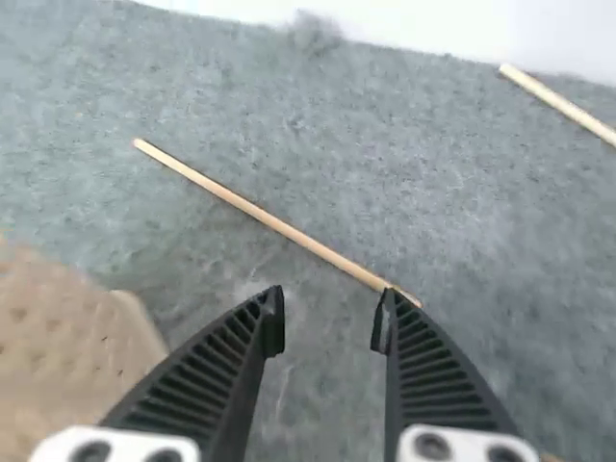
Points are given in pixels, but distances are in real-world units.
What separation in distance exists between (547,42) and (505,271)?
0.15 metres

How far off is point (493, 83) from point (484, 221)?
0.10 m

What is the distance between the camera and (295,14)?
1.027ft

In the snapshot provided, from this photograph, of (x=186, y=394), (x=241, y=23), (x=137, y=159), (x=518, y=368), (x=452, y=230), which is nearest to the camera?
(x=186, y=394)

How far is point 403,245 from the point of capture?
0.24m

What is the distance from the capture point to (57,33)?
0.34m

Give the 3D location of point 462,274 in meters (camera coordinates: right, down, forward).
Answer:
(0.084, 0.026, 0.232)

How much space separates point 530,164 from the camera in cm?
25.3

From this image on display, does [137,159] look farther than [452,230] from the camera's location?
Yes

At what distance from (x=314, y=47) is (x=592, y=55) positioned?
0.17 metres

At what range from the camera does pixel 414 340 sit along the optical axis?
109 millimetres

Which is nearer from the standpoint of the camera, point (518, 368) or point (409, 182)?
point (518, 368)

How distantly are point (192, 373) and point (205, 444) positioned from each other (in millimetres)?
19

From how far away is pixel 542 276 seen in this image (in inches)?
8.95

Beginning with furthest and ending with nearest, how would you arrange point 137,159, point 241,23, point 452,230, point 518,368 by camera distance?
1. point 241,23
2. point 137,159
3. point 452,230
4. point 518,368

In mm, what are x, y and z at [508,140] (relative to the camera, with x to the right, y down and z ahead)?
(122, -51, 261)

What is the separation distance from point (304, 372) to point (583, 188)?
0.18m

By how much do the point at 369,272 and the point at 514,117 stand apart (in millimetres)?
133

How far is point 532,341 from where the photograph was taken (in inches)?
8.48

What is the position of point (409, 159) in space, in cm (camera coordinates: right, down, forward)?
(6.4, -4.0, 26.4)

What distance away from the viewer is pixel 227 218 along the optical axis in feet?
0.86

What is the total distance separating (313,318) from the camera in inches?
9.16

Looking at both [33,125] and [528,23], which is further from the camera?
[33,125]
